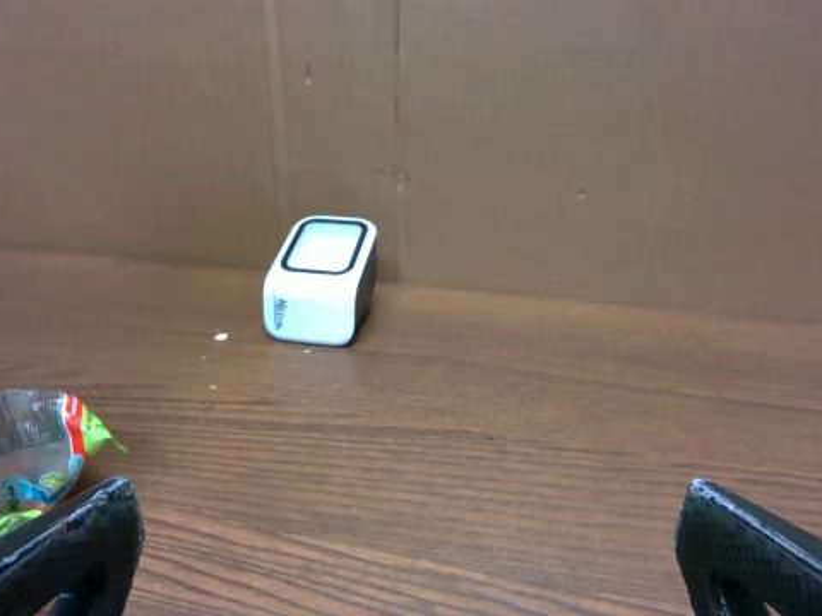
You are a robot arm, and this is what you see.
Distance the end effector must still advance to come level with the green packet @ <5, 462>? Round it. Answer in a sentence.

That'd be 17 centimetres.

Which way is the green packet @ <5, 462>, left or right of the gripper jaws? Tell me briefly.

Left, no doubt.

